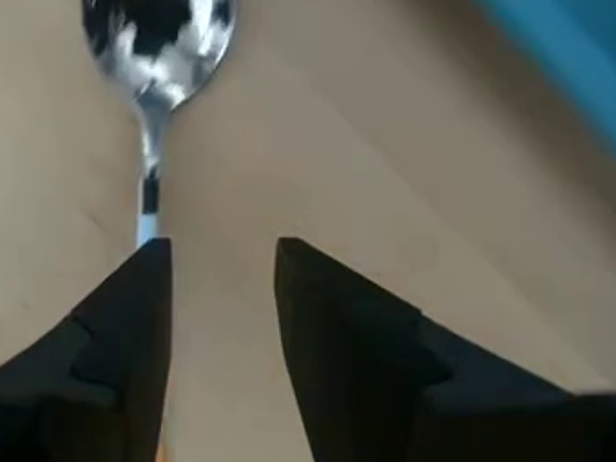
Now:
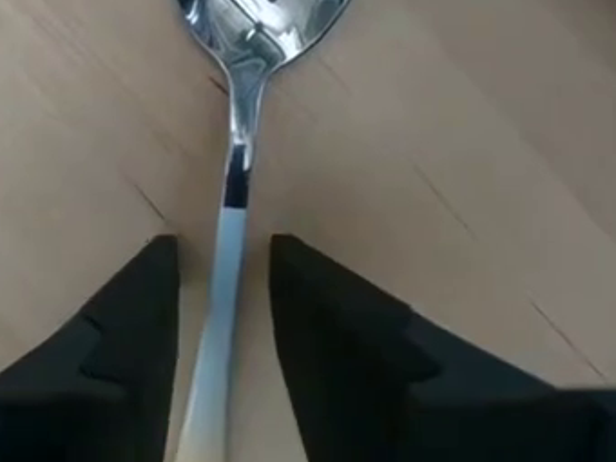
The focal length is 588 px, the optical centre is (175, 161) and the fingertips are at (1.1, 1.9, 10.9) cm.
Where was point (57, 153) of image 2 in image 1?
[19, 181]
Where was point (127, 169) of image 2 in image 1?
[71, 190]
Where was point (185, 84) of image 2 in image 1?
[109, 123]
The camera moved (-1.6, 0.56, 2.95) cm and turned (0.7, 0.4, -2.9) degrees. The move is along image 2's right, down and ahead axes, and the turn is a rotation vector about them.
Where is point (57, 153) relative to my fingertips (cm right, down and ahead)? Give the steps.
In image 1: (19, 181)
Lens distortion: small
With the camera's turn undone = (19, 181) rotated by (-0.7, -0.4, 2.9) degrees = (14, 180)
Parallax in x = 14 − 57 = -43 px
Pixels from centre = 14 − 175 = -161 px
Depth = (focal length × move right − pixels from centre × move ahead) ÷ parallax = (588 × (-1.6) − (-161) × 2.95) ÷ (-43) = (-940.8 − (-474.95)) ÷ (-43) = -465.85 ÷ (-43) = 10.8 cm
Right of the camera = (x − centre x) × depth ÷ focal length = (57 − 175) × 10.8 ÷ 588 = -2.2 cm
Down from the camera = (y − centre y) × depth ÷ focal length = (153 − 161) × 10.8 ÷ 588 = -0.1 cm
Offset = (right, down, depth) − fingertips = (-2.2, -0.1, 10.8) − (1.1, 1.9, 10.9) = (-3.3, -2.0, -0.1) cm
Would closing now pinch that exact spot? no
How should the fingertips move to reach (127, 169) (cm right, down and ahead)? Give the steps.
In image 1: (71, 190)
Lens distortion: small
With the camera's turn undone = (71, 190) rotated by (-0.7, -0.4, 2.9) degrees = (65, 192)
Parallax in x = 65 − 127 = -62 px
Pixels from centre = 65 − 175 = -110 px
Depth = (focal length × move right − pixels from centre × move ahead) ÷ parallax = (588 × (-1.6) − (-110) × 2.95) ÷ (-62) = (-940.8 − (-324.5)) ÷ (-62) = -616.3 ÷ (-62) = 9.9 cm
Right of the camera = (x − centre x) × depth ÷ focal length = (127 − 175) × 9.9 ÷ 588 = -0.8 cm
Down from the camera = (y − centre y) × depth ÷ focal length = (169 − 161) × 9.9 ÷ 588 = 0.1 cm
Offset = (right, down, depth) − fingertips = (-0.8, 0.1, 9.9) − (1.1, 1.9, 10.9) = (-1.9, -1.8, -1.0) cm
Would closing now pinch that exact spot? no
